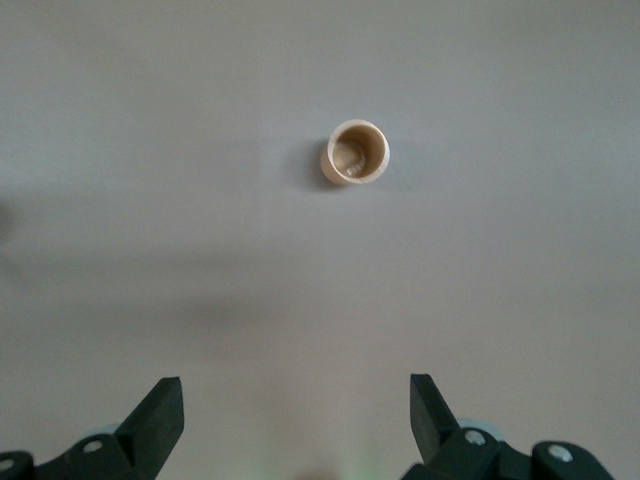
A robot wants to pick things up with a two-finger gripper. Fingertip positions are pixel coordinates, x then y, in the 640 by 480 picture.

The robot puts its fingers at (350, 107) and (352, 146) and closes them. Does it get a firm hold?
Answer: Yes

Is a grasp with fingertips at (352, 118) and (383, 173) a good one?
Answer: Yes

